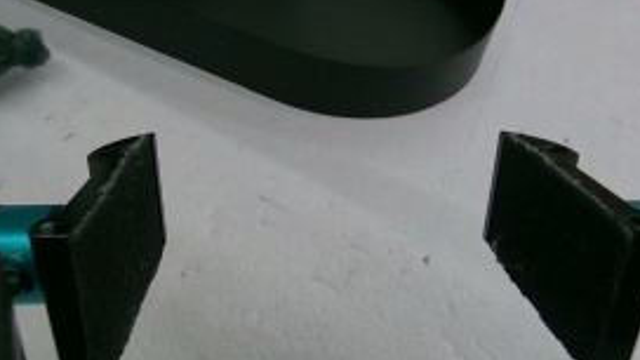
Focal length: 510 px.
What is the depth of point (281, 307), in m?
0.171
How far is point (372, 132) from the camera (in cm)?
22.4
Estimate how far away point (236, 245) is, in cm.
18.4
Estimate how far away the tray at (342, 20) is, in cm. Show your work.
True size ≈ 21.0 cm
Edge pixels: (74, 15), (497, 15)
Size in pixels = 497 - 74 = 423 px
Distance from the camera = focal length · true size / size in pixels = 510 · 21.0 / 423 = 25.3 cm
